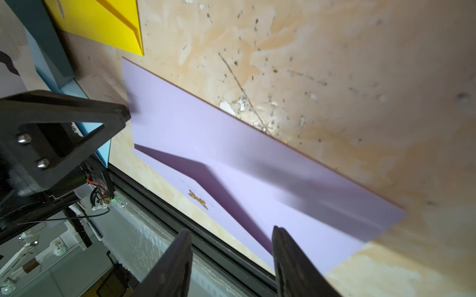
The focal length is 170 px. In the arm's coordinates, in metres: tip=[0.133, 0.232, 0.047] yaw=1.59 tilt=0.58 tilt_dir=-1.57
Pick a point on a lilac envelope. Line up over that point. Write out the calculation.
Lilac envelope: pixel (270, 187)
Spot straight below the gripper: (261, 196)
Gap right in the picture ≈ 0.006 m
Gap up in the picture ≈ 0.010 m
Picture right, in the arm's axes = (cos(yaw), sin(yaw)) = (cos(1.59), sin(1.59)) = (-0.019, 1.000)
Picture up, in the arm's axes = (-sin(yaw), cos(yaw)) = (-1.000, -0.019)
Move = gap right * picture right + gap up * picture up = 0.006 * (-0.019, 1.000) + 0.010 * (-1.000, -0.019) = (-0.010, 0.006) m
New position = tip + move = (0.133, 0.232) + (-0.010, 0.006) = (0.123, 0.238) m
Distance to move = sqrt((-0.010)^2 + 0.006^2) = 0.012 m
Lined up before moving (within 0.02 m)? 0.012 < 0.02, so yes
